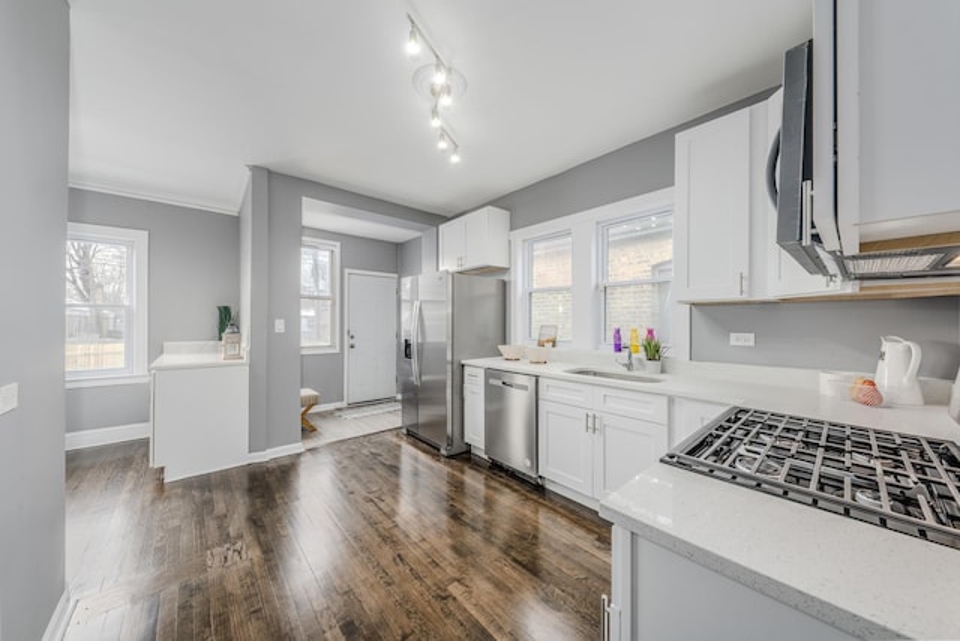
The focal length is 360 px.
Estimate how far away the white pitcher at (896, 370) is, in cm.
157.6
